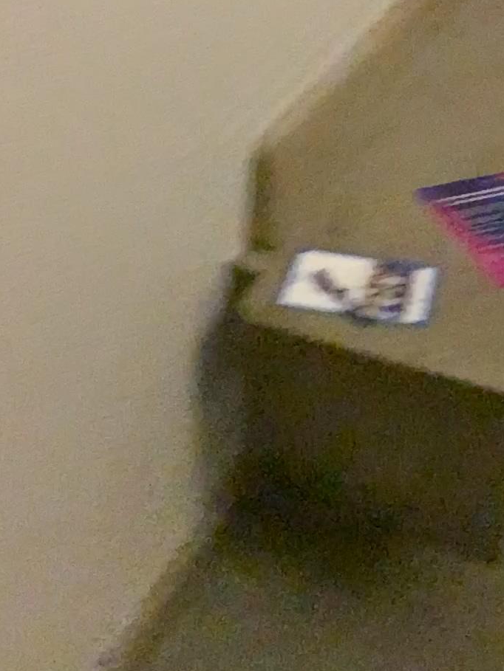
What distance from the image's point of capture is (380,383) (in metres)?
1.66

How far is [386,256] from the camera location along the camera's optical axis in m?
1.66

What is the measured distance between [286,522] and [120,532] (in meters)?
0.38

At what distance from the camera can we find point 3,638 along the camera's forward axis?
4.50 ft

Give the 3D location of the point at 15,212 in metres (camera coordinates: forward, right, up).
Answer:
(1.15, -0.23, 0.12)

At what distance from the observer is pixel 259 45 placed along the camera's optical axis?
1.57m

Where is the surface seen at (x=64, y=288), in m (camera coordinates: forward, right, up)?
(1.28, -0.20, 0.05)

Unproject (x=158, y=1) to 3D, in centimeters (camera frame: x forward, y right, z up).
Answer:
(129, -10, 37)

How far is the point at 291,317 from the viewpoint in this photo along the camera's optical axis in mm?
1558

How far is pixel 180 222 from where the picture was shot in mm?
1502

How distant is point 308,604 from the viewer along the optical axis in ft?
5.80

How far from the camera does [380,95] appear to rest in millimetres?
1979

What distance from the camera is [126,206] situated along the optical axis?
1353 millimetres
